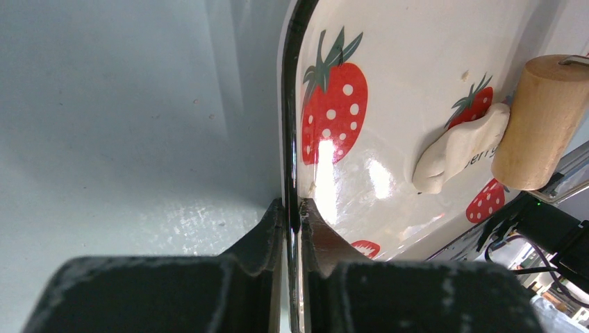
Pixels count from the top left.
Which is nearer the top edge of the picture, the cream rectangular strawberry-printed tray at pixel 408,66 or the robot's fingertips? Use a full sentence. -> The cream rectangular strawberry-printed tray at pixel 408,66 is closer to the top edge than the robot's fingertips.
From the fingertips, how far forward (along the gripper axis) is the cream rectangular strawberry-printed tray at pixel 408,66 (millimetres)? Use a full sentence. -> In the pointing direction, the distance still to close between the jaws and the cream rectangular strawberry-printed tray at pixel 408,66 is 49 mm.
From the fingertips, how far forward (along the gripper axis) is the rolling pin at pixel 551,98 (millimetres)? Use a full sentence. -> In the pointing direction, the distance still to close between the jaws and the rolling pin at pixel 551,98 is 74 mm.
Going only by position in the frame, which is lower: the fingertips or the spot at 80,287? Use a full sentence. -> In the frame, the spot at 80,287 appears lower than the fingertips.
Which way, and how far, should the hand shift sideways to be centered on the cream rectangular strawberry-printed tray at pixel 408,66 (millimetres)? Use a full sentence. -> The side offset from the fingertips to the cream rectangular strawberry-printed tray at pixel 408,66 works out to 56 mm to the right.
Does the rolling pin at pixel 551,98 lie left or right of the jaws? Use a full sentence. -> Relative to the end effector, the rolling pin at pixel 551,98 falls on the right.
